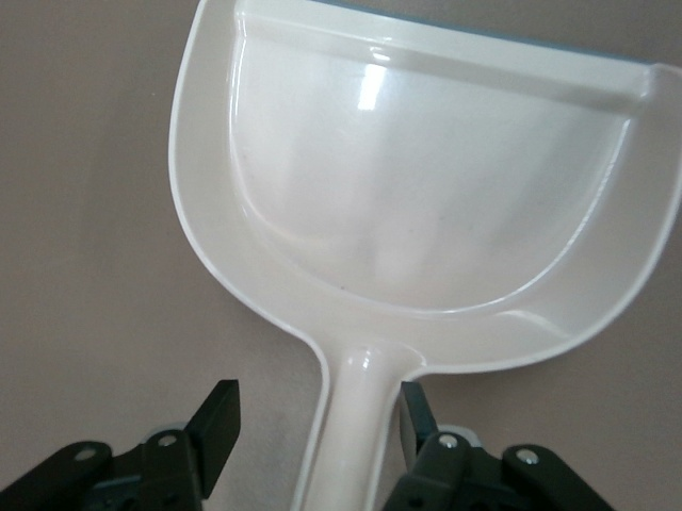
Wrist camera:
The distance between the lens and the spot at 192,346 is 235 millimetres.
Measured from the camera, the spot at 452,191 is 214 millimetres away.
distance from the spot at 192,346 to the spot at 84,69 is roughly 172 millimetres
